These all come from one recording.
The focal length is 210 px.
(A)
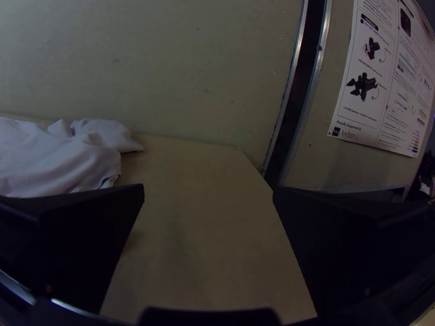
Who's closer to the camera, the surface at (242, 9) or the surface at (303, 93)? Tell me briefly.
The surface at (242, 9) is nearer the lens.

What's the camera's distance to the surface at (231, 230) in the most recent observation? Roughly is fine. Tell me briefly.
Around 285 mm.

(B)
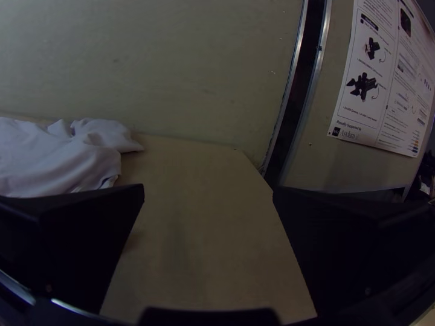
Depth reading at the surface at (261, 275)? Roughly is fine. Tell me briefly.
It's roughly 220 mm from the lens.

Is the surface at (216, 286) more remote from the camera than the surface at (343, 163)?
No.

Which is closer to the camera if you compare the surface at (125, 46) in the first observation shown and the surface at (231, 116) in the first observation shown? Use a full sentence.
The surface at (125, 46) in the first observation shown is closer to the camera.

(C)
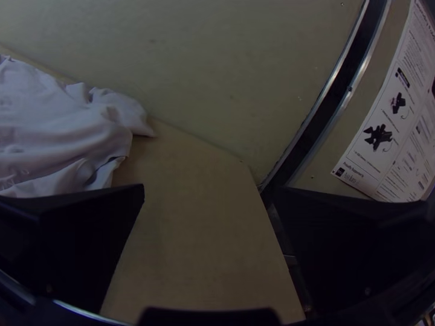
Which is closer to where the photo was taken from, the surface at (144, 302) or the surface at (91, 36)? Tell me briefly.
The surface at (144, 302), I think.

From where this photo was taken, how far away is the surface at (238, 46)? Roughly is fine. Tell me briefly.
Depth: 470 mm.

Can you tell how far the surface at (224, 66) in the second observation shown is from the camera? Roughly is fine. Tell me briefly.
I'd estimate 511 mm.

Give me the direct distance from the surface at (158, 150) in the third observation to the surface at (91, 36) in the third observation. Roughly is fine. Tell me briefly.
I'd say 387 mm.

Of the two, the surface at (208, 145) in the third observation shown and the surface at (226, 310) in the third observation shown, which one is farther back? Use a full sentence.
The surface at (208, 145) in the third observation shown is further.

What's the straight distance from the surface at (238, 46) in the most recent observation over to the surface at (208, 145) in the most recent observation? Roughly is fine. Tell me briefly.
I'd say 275 mm.

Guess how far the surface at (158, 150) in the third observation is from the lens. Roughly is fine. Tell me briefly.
It's about 407 mm away.

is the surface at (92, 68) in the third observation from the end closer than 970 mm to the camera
Yes.

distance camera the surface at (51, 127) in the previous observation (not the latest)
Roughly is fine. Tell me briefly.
Close to 370 mm.

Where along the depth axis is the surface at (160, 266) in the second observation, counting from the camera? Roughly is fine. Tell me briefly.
Maybe 201 mm.

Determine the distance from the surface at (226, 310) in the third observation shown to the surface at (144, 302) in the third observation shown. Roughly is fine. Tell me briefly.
About 92 mm, straight-line.

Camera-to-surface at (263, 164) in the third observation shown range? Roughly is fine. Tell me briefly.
Its depth is about 649 mm.

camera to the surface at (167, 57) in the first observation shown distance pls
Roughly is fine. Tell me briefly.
Somewhere near 468 mm.

